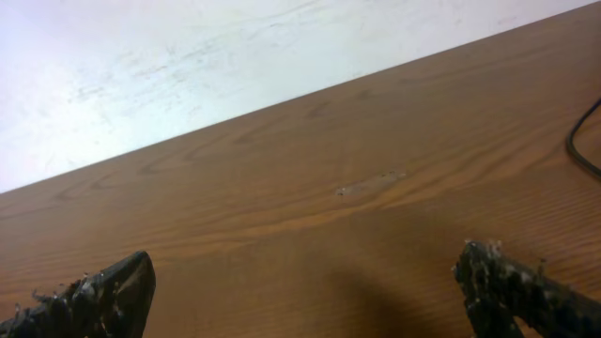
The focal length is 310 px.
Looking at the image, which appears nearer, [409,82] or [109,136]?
[409,82]

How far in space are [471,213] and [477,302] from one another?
0.234 metres

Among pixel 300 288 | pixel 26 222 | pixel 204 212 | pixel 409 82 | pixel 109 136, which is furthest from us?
pixel 109 136

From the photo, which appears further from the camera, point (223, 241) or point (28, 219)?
point (28, 219)

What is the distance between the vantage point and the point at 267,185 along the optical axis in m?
0.413

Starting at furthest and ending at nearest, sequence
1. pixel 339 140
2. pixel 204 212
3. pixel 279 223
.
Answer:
pixel 339 140, pixel 204 212, pixel 279 223

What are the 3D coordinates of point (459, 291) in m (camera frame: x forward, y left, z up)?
(0.087, -0.047, -0.036)

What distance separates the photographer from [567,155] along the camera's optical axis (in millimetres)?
298

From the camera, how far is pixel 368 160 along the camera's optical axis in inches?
15.27

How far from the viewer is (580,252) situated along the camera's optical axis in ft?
0.742

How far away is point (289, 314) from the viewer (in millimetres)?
260

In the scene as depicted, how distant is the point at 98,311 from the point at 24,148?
803 millimetres

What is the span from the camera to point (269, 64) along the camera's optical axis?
1.869 ft

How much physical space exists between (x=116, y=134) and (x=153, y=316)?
18.56 inches

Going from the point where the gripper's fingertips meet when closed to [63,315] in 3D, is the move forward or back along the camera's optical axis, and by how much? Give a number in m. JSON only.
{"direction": "back", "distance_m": 0.031}

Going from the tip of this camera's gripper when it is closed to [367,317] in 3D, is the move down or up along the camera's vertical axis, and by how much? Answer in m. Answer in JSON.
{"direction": "down", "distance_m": 0.083}

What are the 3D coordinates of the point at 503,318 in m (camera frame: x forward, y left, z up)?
(0.070, -0.048, -0.035)

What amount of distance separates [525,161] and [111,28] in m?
0.646

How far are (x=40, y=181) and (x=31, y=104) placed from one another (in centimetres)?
19.0

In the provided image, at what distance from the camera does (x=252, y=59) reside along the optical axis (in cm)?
56.3

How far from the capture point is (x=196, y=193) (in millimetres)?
450

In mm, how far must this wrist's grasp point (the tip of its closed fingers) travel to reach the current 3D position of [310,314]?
183

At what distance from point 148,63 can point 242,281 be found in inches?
18.07

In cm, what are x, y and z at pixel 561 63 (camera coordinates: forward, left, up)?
(42.2, -36.8, 14.6)

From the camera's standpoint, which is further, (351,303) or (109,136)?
(109,136)

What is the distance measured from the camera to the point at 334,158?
414mm

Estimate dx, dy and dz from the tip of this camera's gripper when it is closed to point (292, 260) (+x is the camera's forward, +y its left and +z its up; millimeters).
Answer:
(209, 5, -58)
